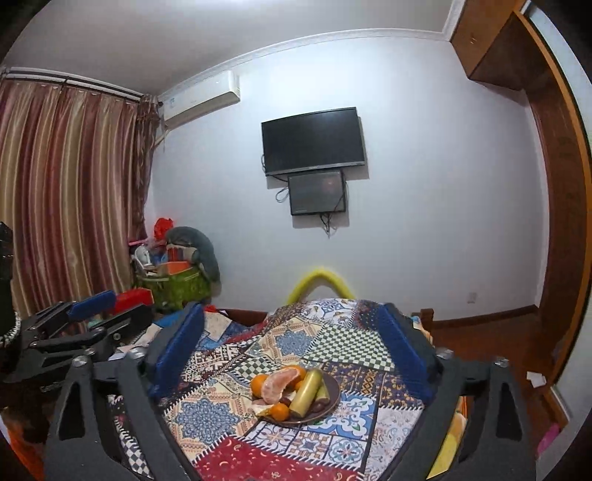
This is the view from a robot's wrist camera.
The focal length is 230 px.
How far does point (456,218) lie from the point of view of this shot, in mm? Around 1324 mm
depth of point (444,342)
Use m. Around 1.287 m
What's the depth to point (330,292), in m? Around 1.685 m
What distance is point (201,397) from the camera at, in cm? Around 40.7 cm
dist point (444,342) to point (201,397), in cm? Around 164.5 cm
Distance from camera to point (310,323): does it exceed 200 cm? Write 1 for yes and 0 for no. 0
